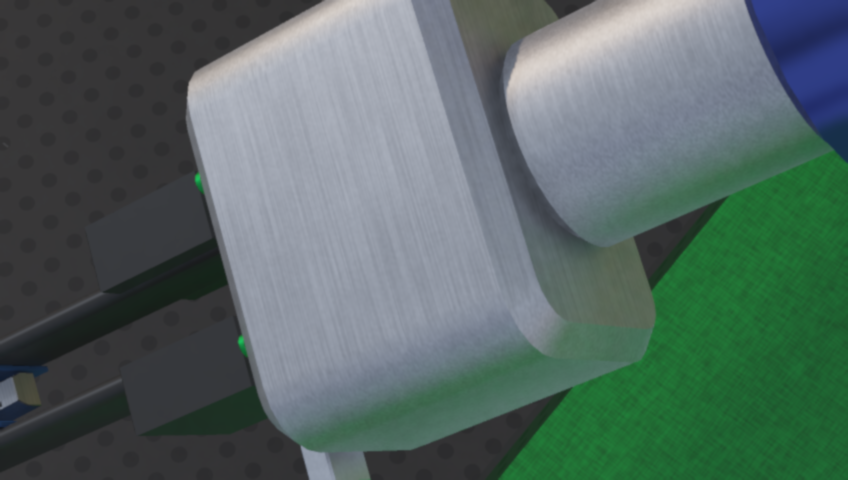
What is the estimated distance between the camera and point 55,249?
0.624 metres

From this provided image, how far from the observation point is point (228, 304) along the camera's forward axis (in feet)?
2.024

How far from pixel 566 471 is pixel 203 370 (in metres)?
1.155

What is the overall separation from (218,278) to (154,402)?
3.4cm

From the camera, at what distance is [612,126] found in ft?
1.039

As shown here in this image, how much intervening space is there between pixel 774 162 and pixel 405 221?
0.066 metres

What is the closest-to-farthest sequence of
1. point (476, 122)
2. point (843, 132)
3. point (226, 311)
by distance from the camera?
point (843, 132) < point (476, 122) < point (226, 311)

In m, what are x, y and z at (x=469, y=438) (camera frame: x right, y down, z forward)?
(0.015, 0.065, 0.600)

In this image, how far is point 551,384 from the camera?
0.348 meters

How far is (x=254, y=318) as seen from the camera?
0.342 m

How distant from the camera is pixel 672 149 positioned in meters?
0.315

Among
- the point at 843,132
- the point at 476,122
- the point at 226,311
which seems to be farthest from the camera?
the point at 226,311

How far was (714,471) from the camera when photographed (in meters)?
1.497

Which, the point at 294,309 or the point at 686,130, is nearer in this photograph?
the point at 686,130

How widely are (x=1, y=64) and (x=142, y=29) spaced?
0.169 feet

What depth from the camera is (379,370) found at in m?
0.328

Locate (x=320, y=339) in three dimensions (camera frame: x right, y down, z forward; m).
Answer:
(-0.019, 0.018, 0.334)

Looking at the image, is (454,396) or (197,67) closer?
(454,396)

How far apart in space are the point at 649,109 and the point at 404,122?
0.045 m

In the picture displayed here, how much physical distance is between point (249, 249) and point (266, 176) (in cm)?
1.4

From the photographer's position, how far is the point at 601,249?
1.135ft

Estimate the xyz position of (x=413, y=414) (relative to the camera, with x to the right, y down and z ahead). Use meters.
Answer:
(-0.002, 0.032, 0.337)

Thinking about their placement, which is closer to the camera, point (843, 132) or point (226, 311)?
point (843, 132)
